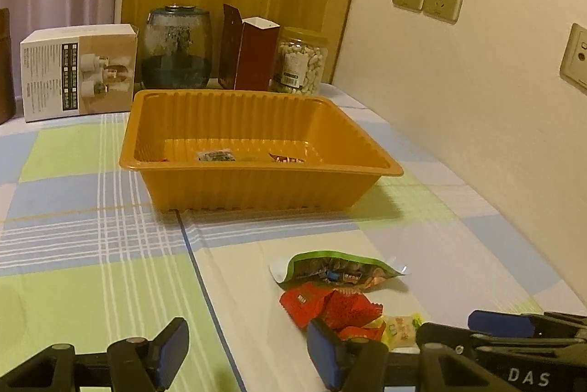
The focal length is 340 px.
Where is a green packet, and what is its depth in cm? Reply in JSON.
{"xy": [338, 269], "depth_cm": 25.7}
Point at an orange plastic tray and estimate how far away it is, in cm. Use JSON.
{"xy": [170, 126], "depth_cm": 42.0}
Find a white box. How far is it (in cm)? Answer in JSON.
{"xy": [76, 70], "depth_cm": 41.6}
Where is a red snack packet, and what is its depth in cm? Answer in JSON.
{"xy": [343, 310], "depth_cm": 22.5}
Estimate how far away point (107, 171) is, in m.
0.359
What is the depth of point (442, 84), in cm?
48.6
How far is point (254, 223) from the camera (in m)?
0.324
